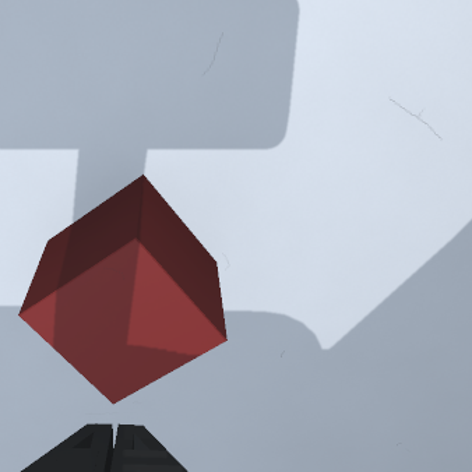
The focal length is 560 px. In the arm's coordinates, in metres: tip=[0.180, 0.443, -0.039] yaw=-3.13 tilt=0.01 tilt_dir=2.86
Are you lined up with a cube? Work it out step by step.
Cube: pixel (126, 293)
Where the gripper would land: (129, 312)
Offset right in the image ~ -0.001 m
Offset up in the image ~ 0.005 m
Image right, in the arm's axes = (cos(yaw), sin(yaw)) = (cos(-3.13), sin(-3.13)) = (-1.000, -0.012)
Image up, in the arm's axes = (-sin(yaw), cos(yaw)) = (0.012, -1.000)
Move = offset right * image right + offset up * image up = -0.001 * (-1.000, -0.012) + 0.005 * (0.012, -1.000) = (0.001, -0.005) m
New position = tip + move = (0.180, 0.443) + (0.001, -0.005) = (0.181, 0.438) m
Distance to move = sqrt(0.001**2 + (-0.005)**2) = 0.005 m
Lined up (within 0.02 m)? 0.005 < 0.02, so yes
